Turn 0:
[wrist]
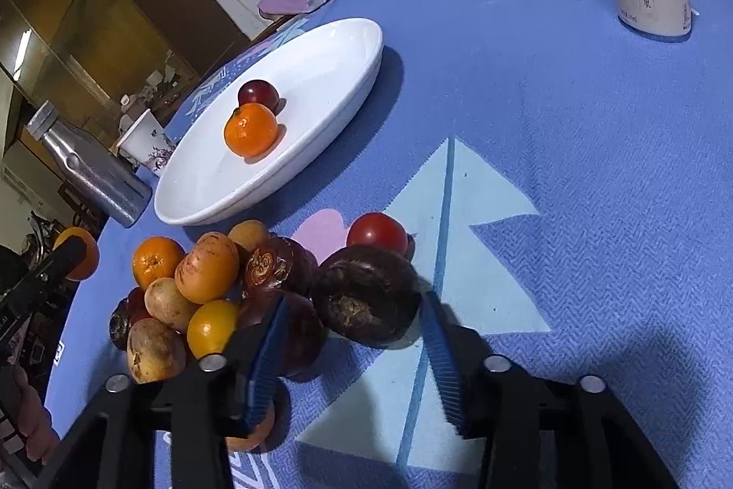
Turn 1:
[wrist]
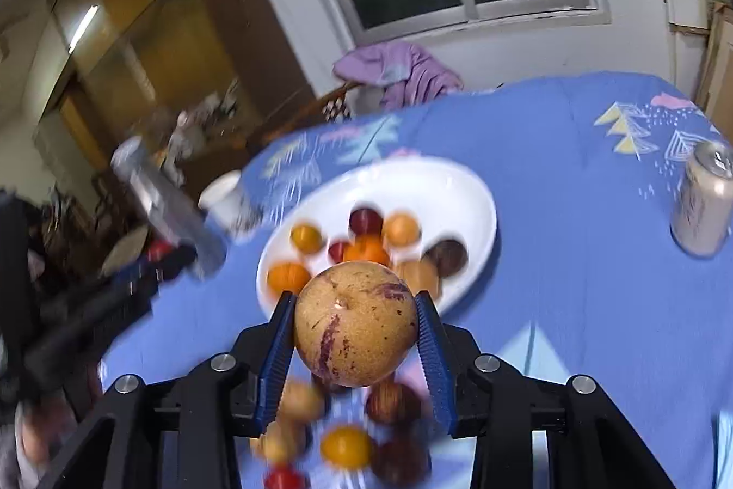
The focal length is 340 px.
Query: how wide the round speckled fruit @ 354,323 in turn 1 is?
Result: 42 mm.
